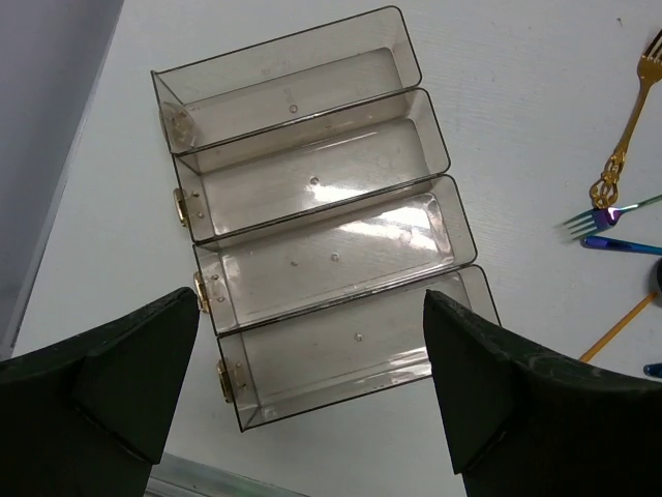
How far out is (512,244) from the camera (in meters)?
0.39

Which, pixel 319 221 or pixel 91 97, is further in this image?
pixel 91 97

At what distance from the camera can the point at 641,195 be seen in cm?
39.0

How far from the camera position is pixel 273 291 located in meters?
0.40

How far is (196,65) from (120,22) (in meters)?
0.13

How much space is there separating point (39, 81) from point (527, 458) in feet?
1.64

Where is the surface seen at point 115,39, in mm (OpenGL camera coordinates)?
(-222, 226, -428)

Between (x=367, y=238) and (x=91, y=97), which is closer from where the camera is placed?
(x=367, y=238)

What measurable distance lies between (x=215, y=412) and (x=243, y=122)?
0.29m

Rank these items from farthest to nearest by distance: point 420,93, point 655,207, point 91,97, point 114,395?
point 91,97
point 655,207
point 420,93
point 114,395

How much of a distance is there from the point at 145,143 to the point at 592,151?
1.474ft

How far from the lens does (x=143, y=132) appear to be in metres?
0.42

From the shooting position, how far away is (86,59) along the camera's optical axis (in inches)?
16.90

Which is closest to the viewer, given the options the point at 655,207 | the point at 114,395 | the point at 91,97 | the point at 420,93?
the point at 114,395

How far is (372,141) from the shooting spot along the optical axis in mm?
405

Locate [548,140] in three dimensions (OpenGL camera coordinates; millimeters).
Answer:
(223, 111, -399)

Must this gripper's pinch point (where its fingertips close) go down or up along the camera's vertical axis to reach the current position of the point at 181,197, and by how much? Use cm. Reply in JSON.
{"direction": "up", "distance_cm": 6.6}

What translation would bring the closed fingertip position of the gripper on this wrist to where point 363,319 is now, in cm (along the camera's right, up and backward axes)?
(4.4, -4.7, -24.1)

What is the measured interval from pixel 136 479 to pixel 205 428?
315mm

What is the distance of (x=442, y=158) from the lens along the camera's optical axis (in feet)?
1.28

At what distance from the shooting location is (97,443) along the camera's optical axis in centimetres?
8.5

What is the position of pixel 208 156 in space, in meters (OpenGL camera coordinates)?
(-0.113, 0.094, -0.397)

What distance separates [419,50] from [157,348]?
40.6 cm

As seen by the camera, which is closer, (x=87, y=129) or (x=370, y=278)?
(x=370, y=278)

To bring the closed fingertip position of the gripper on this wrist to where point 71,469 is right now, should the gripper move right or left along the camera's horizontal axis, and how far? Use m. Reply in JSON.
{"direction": "left", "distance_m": 0.044}

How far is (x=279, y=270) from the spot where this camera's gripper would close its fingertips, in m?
0.25

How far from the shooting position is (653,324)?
0.38 metres
